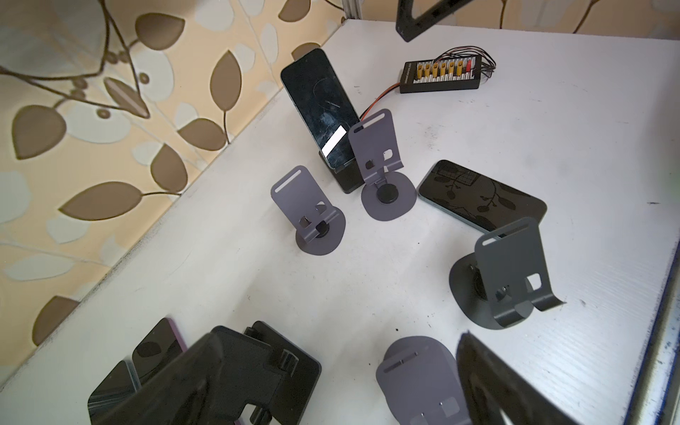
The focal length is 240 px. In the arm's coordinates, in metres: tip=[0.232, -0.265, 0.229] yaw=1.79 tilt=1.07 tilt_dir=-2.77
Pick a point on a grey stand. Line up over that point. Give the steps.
Grey stand: pixel (416, 372)
Spot straight below the gripper: (379, 361)
Error right in the image ≈ 0.027 m
Error up in the image ≈ -0.006 m
Image right, in the arm's axes = (cos(yaw), sin(yaw)) = (cos(1.79), sin(1.79)) = (-0.217, 0.976)
Image up, in the arm's axes = (-sin(yaw), cos(yaw)) = (-0.976, -0.217)
Move = error right × image right + error up × image up = 0.027 × (-0.217, 0.976) + (-0.006) × (-0.976, -0.217) = (0.000, 0.028) m
Goal = tip + move = (0.232, -0.265) + (0.000, 0.028) = (0.232, -0.237) m
Length of the move = √(0.000² + 0.028²) = 0.028 m
Lined up before the move (within 0.02 m)? 0.028 ≥ 0.02, so no
